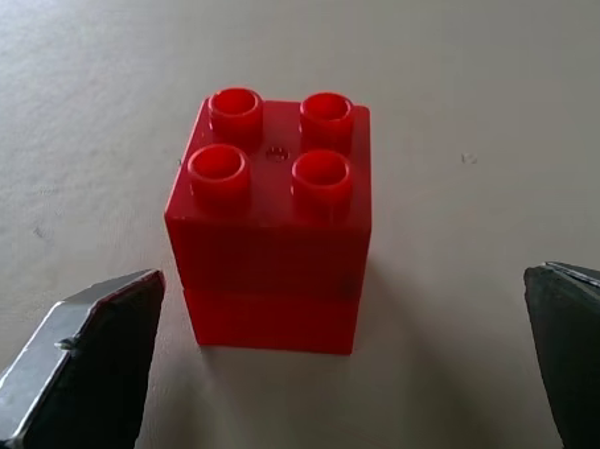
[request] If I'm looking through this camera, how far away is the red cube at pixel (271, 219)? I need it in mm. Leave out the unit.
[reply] 85
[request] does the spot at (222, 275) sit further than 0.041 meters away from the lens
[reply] yes
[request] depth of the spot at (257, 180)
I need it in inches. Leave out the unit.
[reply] 3.5
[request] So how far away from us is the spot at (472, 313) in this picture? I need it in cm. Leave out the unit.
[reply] 11.3
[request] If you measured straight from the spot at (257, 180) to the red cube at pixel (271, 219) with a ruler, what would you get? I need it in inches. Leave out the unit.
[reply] 0.3
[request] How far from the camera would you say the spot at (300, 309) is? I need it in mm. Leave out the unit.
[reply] 98
